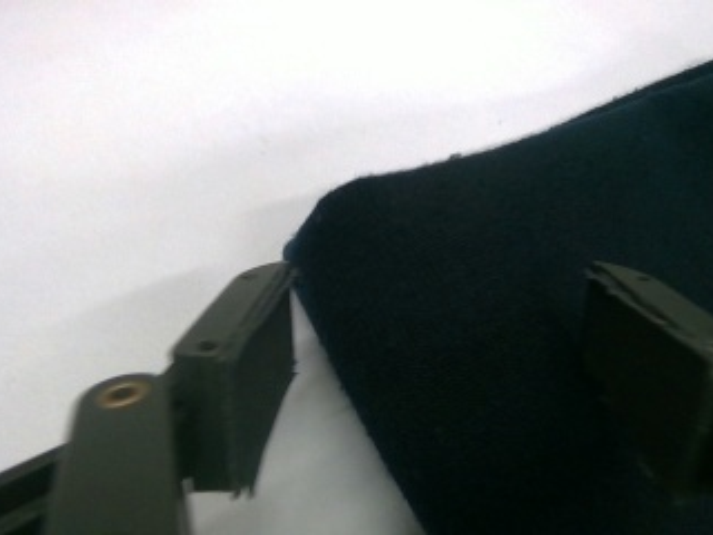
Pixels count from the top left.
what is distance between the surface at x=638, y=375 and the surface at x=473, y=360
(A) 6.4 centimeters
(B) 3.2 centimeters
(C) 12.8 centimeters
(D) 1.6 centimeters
(B)
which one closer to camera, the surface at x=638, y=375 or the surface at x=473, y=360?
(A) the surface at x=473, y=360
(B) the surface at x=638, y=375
(B)
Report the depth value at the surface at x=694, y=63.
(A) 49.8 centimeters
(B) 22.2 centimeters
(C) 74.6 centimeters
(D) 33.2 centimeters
(B)
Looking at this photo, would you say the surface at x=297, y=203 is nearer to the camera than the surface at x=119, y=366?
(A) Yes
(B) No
(B)
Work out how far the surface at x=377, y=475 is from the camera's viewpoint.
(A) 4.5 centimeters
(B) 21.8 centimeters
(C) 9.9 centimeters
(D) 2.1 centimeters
(C)
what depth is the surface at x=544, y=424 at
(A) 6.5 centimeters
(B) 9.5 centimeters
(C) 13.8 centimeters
(B)
